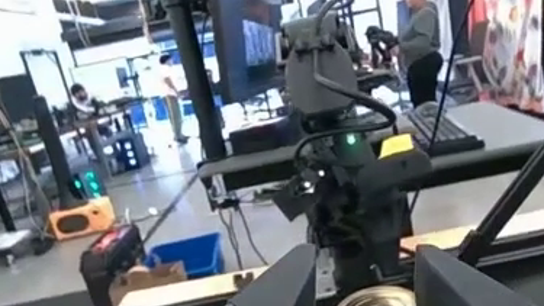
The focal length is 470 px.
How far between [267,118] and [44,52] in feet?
15.00

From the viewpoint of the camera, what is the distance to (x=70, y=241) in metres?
4.32

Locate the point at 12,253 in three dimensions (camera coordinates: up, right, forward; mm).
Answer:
(-844, -2151, 4096)

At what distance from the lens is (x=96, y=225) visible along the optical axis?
439.3cm

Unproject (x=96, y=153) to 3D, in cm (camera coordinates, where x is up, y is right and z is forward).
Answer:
(-1.2, -178.8, 506.8)

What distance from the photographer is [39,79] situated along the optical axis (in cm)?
499.8

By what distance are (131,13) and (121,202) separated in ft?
6.84

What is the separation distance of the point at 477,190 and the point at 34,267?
12.403 ft

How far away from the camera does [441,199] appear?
97.0 cm

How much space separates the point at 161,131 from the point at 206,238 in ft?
8.97

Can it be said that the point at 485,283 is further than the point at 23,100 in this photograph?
No

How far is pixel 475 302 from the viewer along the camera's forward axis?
70 millimetres

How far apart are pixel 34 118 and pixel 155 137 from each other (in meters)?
1.26

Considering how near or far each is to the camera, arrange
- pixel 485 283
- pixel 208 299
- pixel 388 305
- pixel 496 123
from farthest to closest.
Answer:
pixel 496 123 > pixel 208 299 > pixel 388 305 > pixel 485 283

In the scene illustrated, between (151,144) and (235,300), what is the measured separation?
5446 millimetres

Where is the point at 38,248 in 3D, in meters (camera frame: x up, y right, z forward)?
(-0.835, -2.001, 4.222)

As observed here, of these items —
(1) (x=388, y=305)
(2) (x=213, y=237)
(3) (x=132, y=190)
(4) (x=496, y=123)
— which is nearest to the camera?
(1) (x=388, y=305)

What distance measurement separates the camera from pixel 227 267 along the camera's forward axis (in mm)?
2943

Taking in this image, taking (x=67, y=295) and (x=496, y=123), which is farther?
(x=67, y=295)

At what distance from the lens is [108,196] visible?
491.3 cm

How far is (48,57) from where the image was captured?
5.04 m

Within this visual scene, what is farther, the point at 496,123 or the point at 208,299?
the point at 496,123

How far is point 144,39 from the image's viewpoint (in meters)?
5.38
